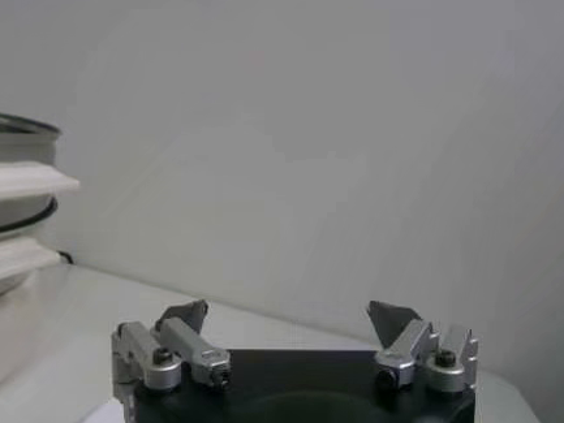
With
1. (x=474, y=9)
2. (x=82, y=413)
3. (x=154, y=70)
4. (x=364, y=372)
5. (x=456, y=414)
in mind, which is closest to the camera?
(x=456, y=414)

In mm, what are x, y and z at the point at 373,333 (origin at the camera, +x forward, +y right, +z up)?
(588, 124, -167)

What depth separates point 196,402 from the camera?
5.23 inches

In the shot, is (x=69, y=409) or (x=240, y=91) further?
(x=240, y=91)

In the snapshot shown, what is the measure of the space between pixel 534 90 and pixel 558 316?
0.282 metres

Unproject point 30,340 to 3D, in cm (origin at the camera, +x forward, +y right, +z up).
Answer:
(39.5, -23.9, -12.2)

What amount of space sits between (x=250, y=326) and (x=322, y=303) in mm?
103

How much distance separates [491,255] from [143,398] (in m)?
0.513

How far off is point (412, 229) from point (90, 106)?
49.1cm

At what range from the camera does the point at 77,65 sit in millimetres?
616

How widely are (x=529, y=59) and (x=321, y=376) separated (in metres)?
0.503

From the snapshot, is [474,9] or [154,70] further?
[154,70]

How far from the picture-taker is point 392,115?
0.538 meters

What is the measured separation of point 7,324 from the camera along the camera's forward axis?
346mm

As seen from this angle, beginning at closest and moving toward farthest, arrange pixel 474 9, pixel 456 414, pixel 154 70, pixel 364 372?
pixel 456 414 < pixel 364 372 < pixel 474 9 < pixel 154 70

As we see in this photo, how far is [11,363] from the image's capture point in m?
0.362

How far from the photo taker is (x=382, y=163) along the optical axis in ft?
1.801

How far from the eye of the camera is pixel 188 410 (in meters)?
0.129

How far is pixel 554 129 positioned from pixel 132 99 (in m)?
0.551

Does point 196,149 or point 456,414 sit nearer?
point 456,414

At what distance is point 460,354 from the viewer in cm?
15.8

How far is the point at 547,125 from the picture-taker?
508mm

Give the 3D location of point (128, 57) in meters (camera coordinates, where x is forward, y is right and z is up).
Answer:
(0.600, -0.220, 0.220)
